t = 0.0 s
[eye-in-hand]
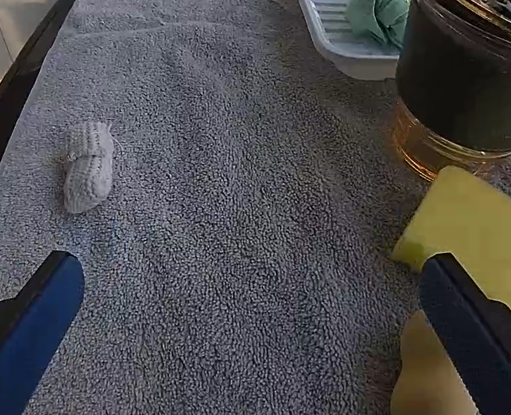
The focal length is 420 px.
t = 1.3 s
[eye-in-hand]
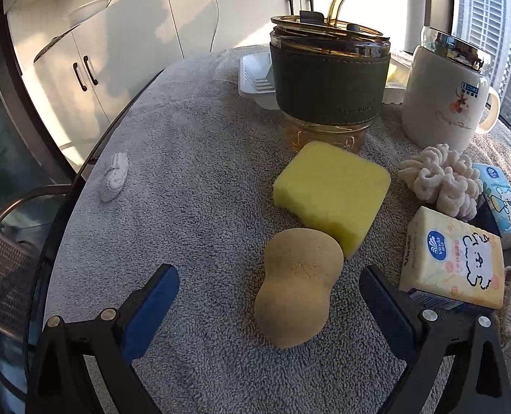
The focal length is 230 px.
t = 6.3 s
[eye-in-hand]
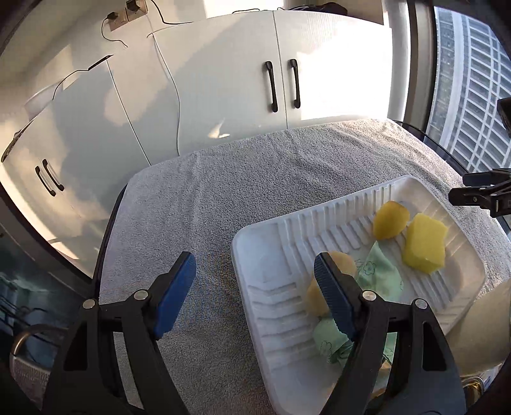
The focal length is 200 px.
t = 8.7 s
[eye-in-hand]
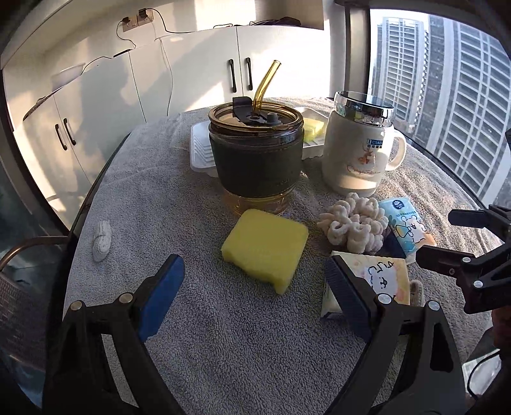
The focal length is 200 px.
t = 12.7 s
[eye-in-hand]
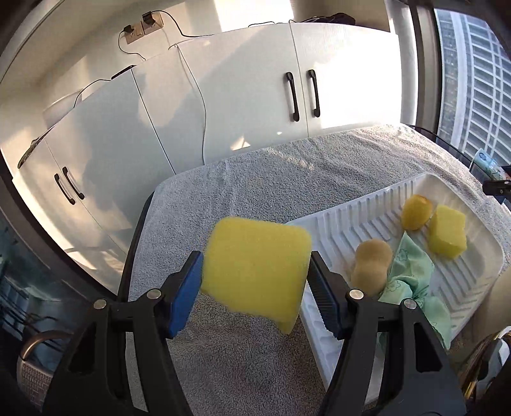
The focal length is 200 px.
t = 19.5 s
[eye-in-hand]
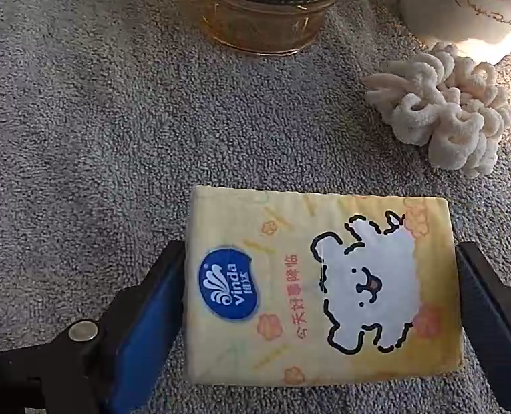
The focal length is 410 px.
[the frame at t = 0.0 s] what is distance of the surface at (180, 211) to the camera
21.4 centimeters.
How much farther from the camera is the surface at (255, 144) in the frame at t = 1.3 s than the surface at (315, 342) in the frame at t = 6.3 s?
6.5 centimeters.
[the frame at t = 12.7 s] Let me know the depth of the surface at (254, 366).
13.2 centimeters.
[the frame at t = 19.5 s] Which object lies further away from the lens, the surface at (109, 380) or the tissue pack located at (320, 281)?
The tissue pack located at (320, 281).
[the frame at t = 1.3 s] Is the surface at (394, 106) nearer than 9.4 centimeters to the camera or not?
No.
